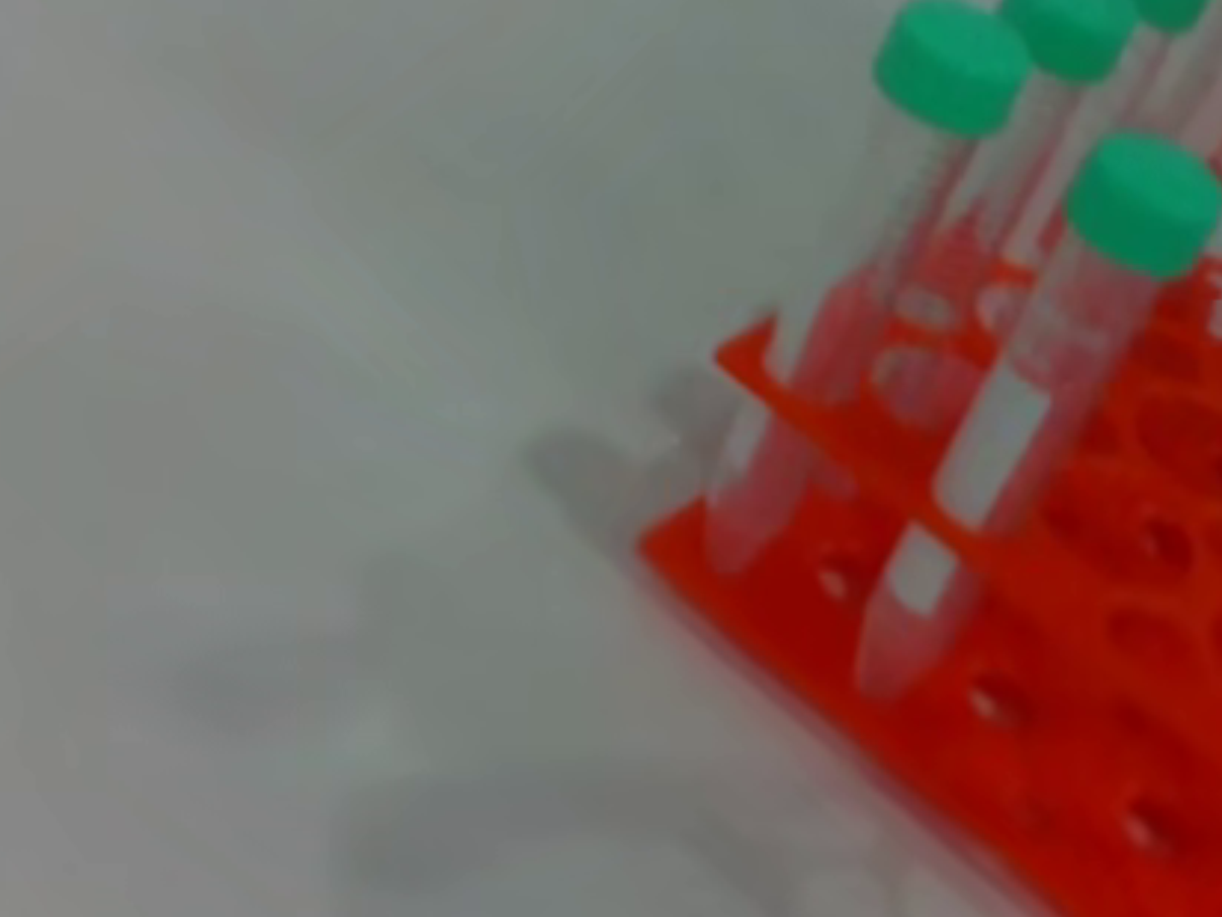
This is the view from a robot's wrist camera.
Query: Width across the round green cap at pixel <956, 63>, please. Roughly is fine.
Result: 0.02 metres
Query: how far is it the round green cap at pixel <956, 63> to the test tube at pixel <1146, 203>
Roughly is fine.
Result: 0.03 metres
Query: depth from camera for the round green cap at pixel <956, 63>
Roughly is fine.
Result: 0.24 metres
